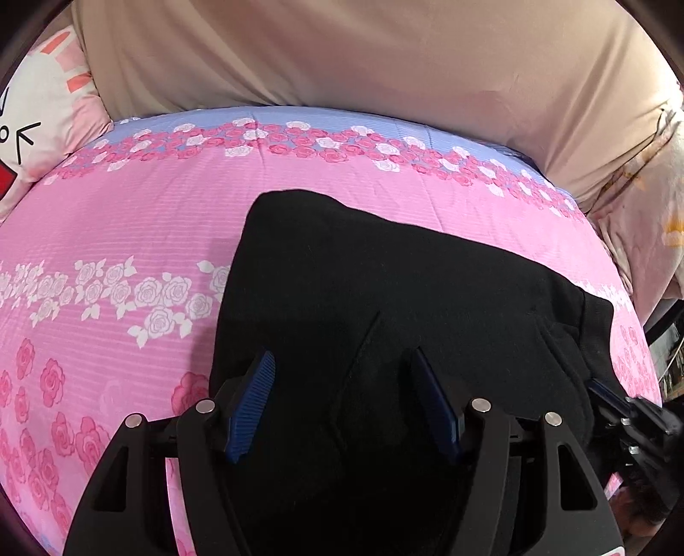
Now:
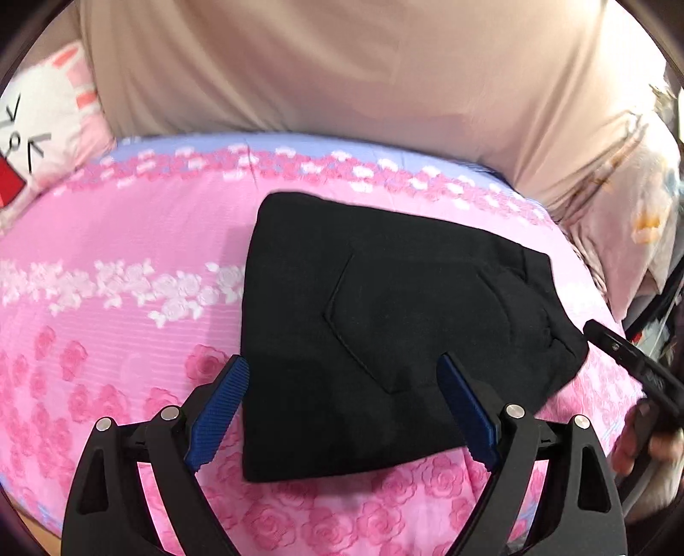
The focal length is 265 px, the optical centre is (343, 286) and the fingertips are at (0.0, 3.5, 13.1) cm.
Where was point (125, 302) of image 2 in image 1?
[103, 313]
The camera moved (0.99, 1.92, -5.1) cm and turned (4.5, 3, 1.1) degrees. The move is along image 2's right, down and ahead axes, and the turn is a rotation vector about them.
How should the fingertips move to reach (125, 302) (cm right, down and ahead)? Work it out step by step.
In image 1: (103, 313)
Lens distortion: too large to triangulate
Estimated depth ≈ 17.1 cm
Right of the camera ≈ -19.0 cm
Down from the camera ≈ 1.4 cm
From the fingertips = (right, down, depth) - fingertips = (-19.0, 1.4, 17.1) - (0.0, 3.5, 13.1) = (-19.0, -2.1, 4.0) cm
Would closing now pinch that exact spot? no
